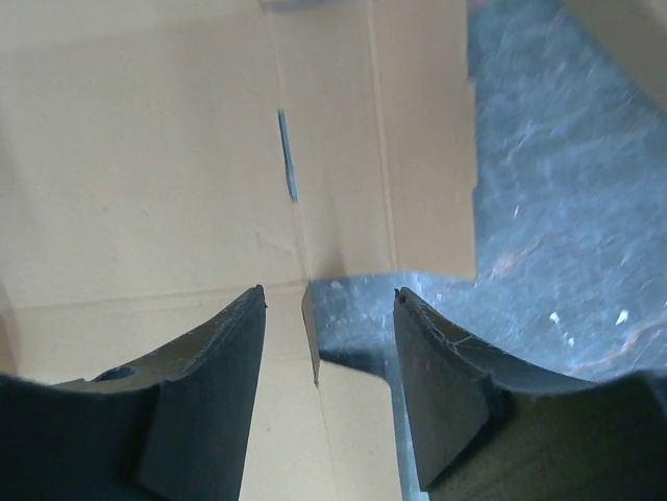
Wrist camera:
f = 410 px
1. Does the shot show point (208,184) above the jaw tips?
yes
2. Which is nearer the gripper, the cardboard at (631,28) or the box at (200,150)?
the box
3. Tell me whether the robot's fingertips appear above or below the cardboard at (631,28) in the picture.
below
